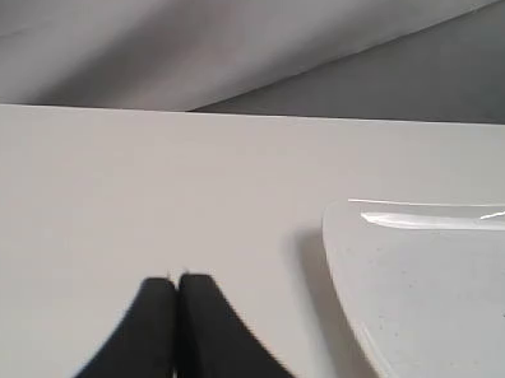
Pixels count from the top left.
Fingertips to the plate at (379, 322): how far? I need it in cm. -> ~30.3 centimetres
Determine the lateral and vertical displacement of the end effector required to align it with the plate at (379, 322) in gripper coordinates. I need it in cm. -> right: 12.6 centimetres, down: 14.7 centimetres
